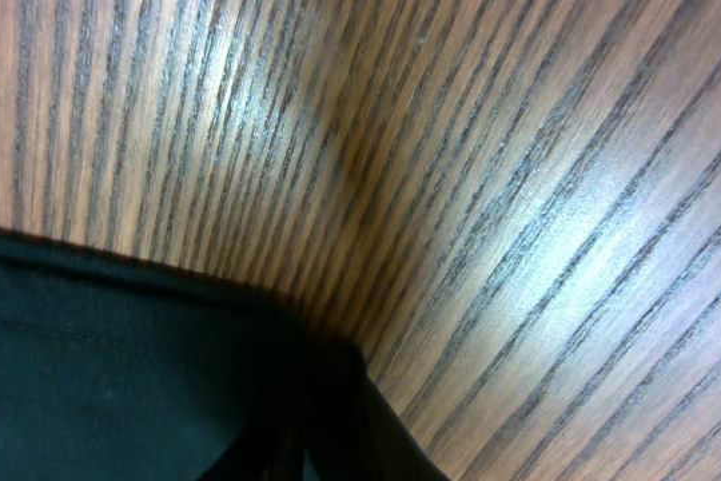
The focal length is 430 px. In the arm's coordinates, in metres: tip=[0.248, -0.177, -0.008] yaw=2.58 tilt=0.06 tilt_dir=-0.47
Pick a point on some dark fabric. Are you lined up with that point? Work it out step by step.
Dark fabric: pixel (100, 368)
Spot straight below the gripper: (322, 397)
Offset right in the image: about -0.049 m
Offset up in the image: about 0.006 m
Image right, in the arm's axes = (cos(yaw), sin(yaw)) = (cos(2.58), sin(2.58)) = (-0.846, 0.533)
Image up, in the arm's axes = (-sin(yaw), cos(yaw)) = (-0.533, -0.846)
Move = offset right * image right + offset up * image up = -0.049 * (-0.846, 0.533) + 0.006 * (-0.533, -0.846) = (0.038, -0.031) m
New position = tip + move = (0.248, -0.177) + (0.038, -0.031) = (0.286, -0.208) m
Length of the move = sqrt(0.038^2 + (-0.031)^2) = 0.049 m
Lined up (within 0.02 m)? 0.049 >= 0.02, so no
